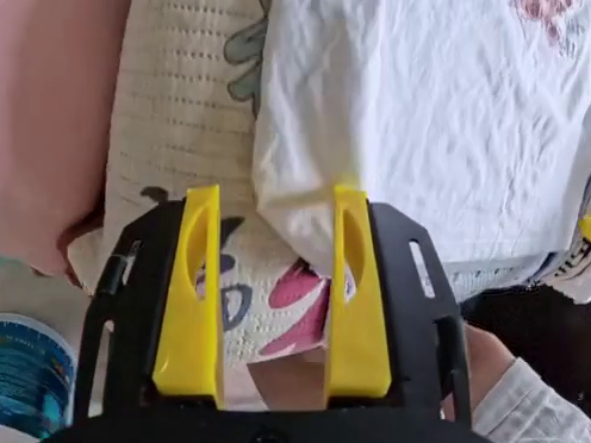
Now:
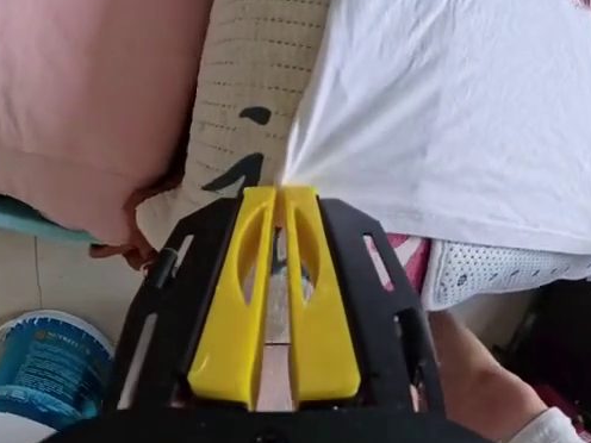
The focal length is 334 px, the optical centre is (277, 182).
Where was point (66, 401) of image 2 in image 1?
[28, 403]
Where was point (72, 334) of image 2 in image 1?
[27, 335]
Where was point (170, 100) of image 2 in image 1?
[90, 146]
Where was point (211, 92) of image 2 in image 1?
[117, 161]
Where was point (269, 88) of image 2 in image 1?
[166, 169]
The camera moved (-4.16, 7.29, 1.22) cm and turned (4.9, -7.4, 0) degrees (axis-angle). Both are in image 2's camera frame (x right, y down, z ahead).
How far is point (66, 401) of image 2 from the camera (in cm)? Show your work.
In image 1: (28, 403)
Lens distortion: too large to triangulate
Depth ≈ 50.7 cm
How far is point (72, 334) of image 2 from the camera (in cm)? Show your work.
In image 1: (27, 335)
Lens distortion: too large to triangulate
Depth ≈ 68.1 cm
